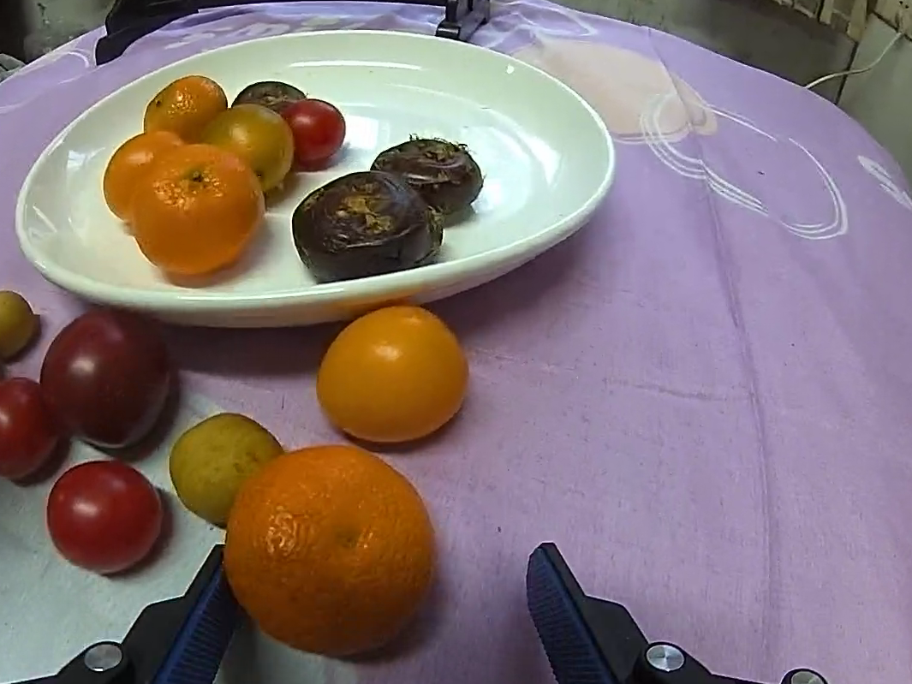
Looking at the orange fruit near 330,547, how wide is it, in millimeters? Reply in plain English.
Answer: Looks like 42 mm.
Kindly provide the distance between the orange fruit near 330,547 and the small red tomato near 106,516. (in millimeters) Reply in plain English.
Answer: Close to 58 mm.
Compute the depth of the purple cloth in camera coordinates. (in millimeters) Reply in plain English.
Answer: 150 mm or so.
